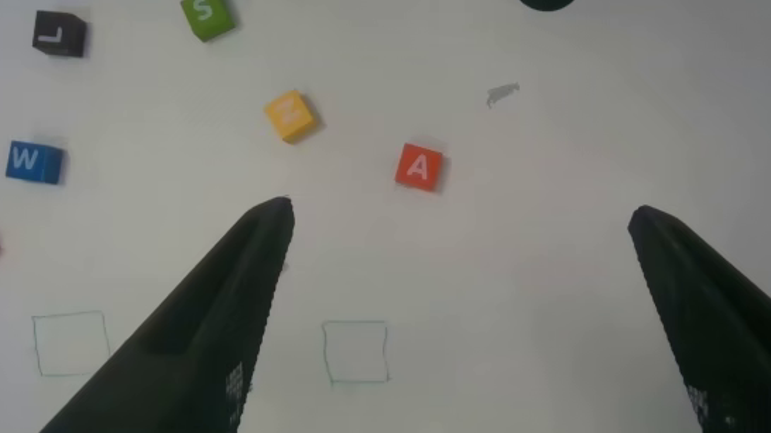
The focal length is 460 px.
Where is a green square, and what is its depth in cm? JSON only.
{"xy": [211, 20], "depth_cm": 35.4}
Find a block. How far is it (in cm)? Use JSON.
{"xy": [60, 28], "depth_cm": 35.6}
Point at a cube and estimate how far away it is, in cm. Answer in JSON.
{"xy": [290, 113], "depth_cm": 35.1}
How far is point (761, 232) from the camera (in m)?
0.357
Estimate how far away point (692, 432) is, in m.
0.352
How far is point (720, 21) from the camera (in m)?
0.364
